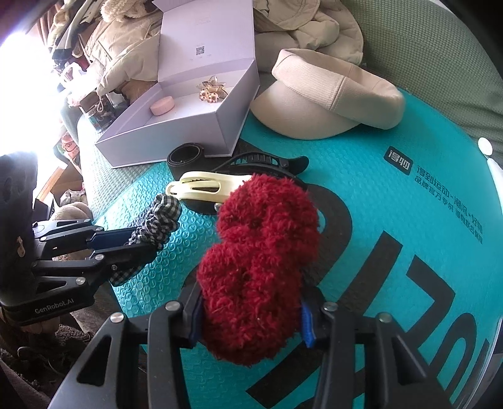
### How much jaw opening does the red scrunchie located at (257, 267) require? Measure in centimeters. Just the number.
5.2

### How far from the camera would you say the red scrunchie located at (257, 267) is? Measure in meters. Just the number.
0.088

